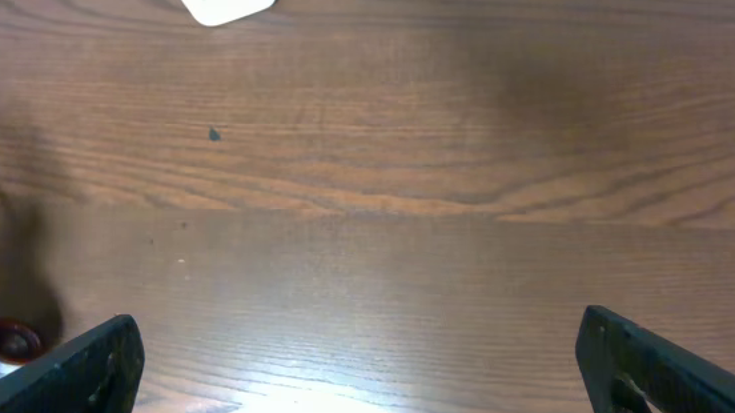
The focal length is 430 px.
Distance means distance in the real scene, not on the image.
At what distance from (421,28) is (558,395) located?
0.357 metres

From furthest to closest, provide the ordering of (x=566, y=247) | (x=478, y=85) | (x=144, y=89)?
(x=144, y=89) → (x=478, y=85) → (x=566, y=247)

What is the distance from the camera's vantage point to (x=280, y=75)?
0.437 meters

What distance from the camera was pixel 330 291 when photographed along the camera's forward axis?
40.2 centimetres

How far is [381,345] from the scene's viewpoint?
39.1 centimetres

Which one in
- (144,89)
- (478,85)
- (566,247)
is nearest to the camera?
(566,247)

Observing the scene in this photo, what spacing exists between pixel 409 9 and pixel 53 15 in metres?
0.410

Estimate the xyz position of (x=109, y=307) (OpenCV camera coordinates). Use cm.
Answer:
(-25.6, 10.0, 42.1)

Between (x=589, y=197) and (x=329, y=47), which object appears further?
(x=329, y=47)

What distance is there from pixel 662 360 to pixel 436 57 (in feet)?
1.286

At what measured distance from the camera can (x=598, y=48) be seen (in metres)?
0.408

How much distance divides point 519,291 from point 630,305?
9.1 centimetres

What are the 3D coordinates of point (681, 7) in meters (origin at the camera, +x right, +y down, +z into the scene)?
(0.293, -0.187, 0.406)

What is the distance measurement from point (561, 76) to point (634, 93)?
66 mm

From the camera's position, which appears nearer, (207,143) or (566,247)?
(566,247)

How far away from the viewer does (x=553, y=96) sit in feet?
1.333

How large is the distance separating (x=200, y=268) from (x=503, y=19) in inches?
15.13

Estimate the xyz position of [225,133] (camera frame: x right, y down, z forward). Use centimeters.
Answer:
(-14.5, -7.4, 43.4)

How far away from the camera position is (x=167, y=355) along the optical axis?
40.8cm

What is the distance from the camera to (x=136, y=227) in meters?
0.430

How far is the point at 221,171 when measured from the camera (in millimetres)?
429

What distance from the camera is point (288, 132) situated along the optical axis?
16.83 inches

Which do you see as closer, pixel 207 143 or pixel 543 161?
pixel 543 161
